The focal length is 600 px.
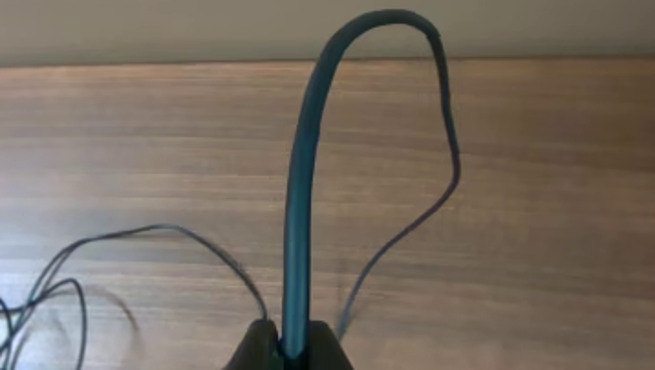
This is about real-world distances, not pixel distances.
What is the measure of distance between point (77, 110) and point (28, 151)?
66 millimetres

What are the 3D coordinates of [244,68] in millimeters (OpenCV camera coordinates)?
(-92, -128, 639)

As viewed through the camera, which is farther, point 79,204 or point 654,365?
point 79,204

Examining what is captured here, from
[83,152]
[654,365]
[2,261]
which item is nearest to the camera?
[654,365]

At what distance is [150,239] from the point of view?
1.810 ft

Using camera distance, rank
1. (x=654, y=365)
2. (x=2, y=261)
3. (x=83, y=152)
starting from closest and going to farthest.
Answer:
1. (x=654, y=365)
2. (x=2, y=261)
3. (x=83, y=152)

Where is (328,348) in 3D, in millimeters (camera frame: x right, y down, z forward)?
(0, 22, 82)

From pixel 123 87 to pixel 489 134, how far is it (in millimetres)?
391

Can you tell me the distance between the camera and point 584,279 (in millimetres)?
510

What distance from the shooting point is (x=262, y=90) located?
0.622m

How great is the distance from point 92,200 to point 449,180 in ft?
1.132

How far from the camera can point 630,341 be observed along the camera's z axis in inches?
19.09

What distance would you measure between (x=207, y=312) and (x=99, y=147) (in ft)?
0.714

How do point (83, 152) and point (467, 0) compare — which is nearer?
point (467, 0)

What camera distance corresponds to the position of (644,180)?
54.6cm

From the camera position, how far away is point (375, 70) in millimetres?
624

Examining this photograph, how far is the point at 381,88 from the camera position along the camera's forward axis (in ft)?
2.009

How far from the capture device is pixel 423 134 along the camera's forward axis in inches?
23.01

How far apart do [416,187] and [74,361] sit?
33.6 cm

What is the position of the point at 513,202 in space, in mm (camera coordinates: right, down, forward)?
(165, 14, 545)

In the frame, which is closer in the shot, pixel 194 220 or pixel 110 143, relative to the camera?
pixel 194 220

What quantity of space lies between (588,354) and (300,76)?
0.366 metres

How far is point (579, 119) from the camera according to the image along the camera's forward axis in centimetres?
58.0
